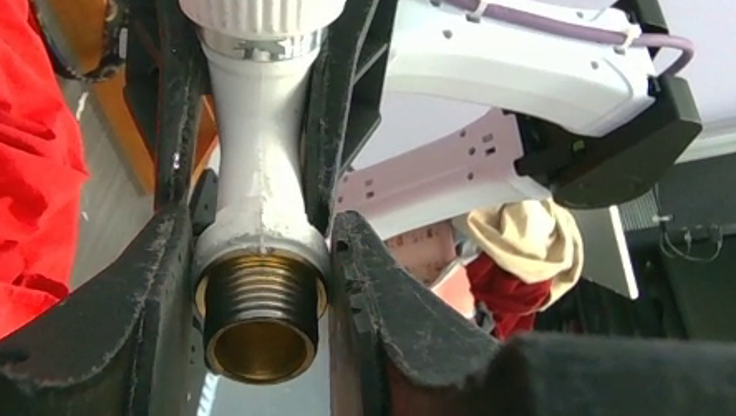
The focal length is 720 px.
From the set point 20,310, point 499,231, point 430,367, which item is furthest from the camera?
point 499,231

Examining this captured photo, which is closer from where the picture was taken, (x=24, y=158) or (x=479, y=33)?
(x=479, y=33)

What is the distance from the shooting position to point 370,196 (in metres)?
0.574

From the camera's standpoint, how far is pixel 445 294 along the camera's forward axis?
3.472ft

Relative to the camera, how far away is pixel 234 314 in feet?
0.404

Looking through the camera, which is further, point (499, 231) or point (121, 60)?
point (499, 231)

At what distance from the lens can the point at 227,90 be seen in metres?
0.143

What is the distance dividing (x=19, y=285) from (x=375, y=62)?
0.938 feet

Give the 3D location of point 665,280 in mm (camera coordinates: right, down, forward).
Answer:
(1715, 410, 4520)

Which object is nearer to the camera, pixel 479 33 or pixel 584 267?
pixel 479 33

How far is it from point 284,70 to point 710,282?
4717 millimetres

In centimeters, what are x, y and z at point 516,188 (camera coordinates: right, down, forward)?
(9.9, -1.5, 50.7)

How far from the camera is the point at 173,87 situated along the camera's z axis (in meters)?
0.151

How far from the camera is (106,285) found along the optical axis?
0.096m

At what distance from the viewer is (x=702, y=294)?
4406 millimetres

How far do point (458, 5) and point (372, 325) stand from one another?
30.2 cm

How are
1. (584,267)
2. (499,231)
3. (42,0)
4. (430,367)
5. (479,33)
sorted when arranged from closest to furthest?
(430,367) < (479,33) < (42,0) < (499,231) < (584,267)

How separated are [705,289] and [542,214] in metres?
3.754

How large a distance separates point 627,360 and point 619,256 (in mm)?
1255

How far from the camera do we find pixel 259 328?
128 millimetres

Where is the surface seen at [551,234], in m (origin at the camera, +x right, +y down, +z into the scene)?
(0.258, 0.035, 1.085)

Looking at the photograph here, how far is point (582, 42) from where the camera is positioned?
39.5 centimetres
